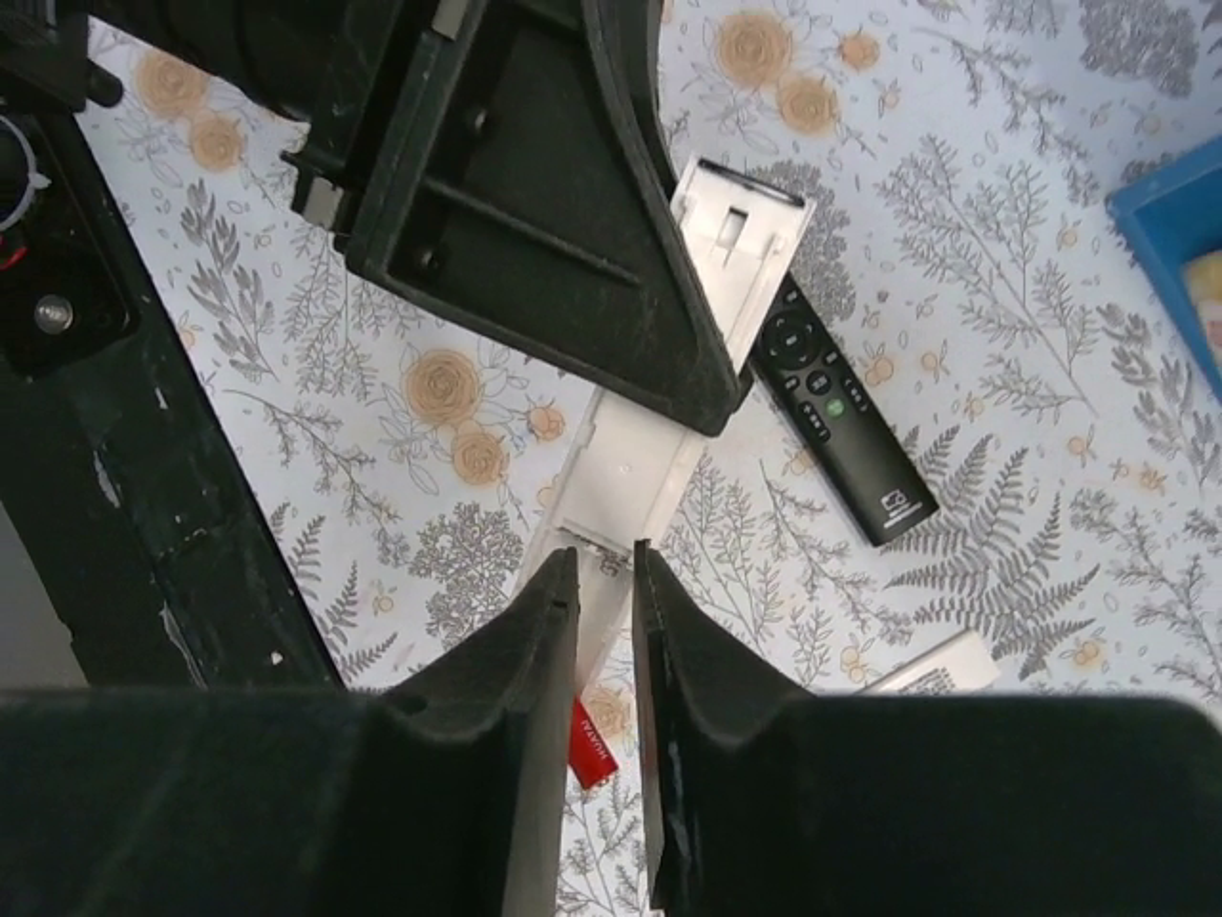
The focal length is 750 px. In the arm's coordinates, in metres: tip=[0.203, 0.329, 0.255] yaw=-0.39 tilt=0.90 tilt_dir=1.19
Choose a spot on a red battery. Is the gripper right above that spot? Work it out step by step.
Red battery: pixel (592, 763)
Spot straight below the gripper: (608, 550)
Offset right in the image ≈ -0.003 m
Offset up in the image ≈ -0.052 m
Image right, in the arm's axes = (cos(yaw), sin(yaw)) = (cos(-0.39), sin(-0.39)) = (0.925, -0.380)
Image up, in the arm's axes = (-sin(yaw), cos(yaw)) = (0.380, 0.925)
Move = offset right × image right + offset up × image up = -0.003 × (0.925, -0.380) + (-0.052) × (0.380, 0.925) = (-0.023, -0.047) m
New position = tip + move = (0.203, 0.329) + (-0.023, -0.047) = (0.180, 0.282) m
Length of the move = √((-0.023)² + (-0.047)²) = 0.052 m
Lined up (within 0.02 m)? 0.052 ≥ 0.02, so no
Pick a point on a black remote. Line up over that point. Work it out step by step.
Black remote: pixel (799, 362)
Spot straight below the gripper: (608, 550)
Offset right in the image ≈ 0.090 m
Offset up in the image ≈ 0.077 m
Image right, in the arm's axes = (cos(yaw), sin(yaw)) = (cos(-0.39), sin(-0.39)) = (0.925, -0.380)
Image up, in the arm's axes = (-sin(yaw), cos(yaw)) = (0.380, 0.925)
Move = offset right × image right + offset up × image up = 0.090 × (0.925, -0.380) + 0.077 × (0.380, 0.925) = (0.113, 0.037) m
New position = tip + move = (0.203, 0.329) + (0.113, 0.037) = (0.316, 0.366) m
Length of the move = √(0.113² + 0.037²) = 0.119 m
Already lined up (within 0.02 m)? 0.119 ≥ 0.02, so no
